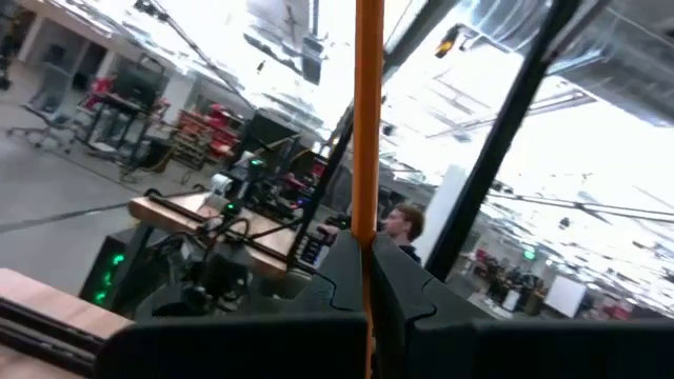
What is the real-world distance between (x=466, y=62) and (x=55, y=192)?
4362 millimetres

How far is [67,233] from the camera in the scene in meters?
2.89

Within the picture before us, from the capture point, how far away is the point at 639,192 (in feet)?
13.01

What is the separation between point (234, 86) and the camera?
494.1 cm

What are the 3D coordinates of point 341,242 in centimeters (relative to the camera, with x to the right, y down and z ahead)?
(0.1, 1.4, 9.7)

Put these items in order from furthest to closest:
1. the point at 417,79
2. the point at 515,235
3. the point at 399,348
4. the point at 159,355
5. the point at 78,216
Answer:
the point at 515,235 → the point at 417,79 → the point at 78,216 → the point at 399,348 → the point at 159,355

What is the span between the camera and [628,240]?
429.2cm

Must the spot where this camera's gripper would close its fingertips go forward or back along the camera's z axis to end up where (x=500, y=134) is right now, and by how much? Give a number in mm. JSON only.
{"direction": "forward", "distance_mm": 510}

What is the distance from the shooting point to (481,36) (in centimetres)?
296.8

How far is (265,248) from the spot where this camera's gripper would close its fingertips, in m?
1.65

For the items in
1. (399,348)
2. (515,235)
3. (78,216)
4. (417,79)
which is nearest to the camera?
(399,348)

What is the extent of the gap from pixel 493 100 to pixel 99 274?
3.76 metres

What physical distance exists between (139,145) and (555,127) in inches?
205.56

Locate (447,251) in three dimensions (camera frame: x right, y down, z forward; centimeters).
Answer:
(18.6, 10.0, 58.8)

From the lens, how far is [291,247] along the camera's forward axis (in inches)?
70.44

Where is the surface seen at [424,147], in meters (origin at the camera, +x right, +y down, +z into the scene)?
(1.132, -0.595, 4.510)

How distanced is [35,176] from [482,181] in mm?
4591

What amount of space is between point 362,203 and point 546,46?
706 millimetres

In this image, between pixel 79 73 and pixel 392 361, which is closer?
pixel 392 361

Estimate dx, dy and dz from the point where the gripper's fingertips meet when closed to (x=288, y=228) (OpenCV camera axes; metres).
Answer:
(-0.324, 0.202, 1.988)

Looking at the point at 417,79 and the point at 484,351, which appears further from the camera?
the point at 417,79

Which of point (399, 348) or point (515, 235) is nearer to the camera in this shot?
point (399, 348)

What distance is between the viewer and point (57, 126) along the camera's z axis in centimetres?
446.5

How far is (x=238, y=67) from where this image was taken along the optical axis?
4.91 m

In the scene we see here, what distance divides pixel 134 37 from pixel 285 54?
220.3 centimetres

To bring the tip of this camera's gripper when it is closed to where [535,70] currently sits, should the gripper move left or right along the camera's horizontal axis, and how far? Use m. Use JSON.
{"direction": "right", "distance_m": 0.354}

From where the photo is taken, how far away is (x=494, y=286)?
4.49 metres
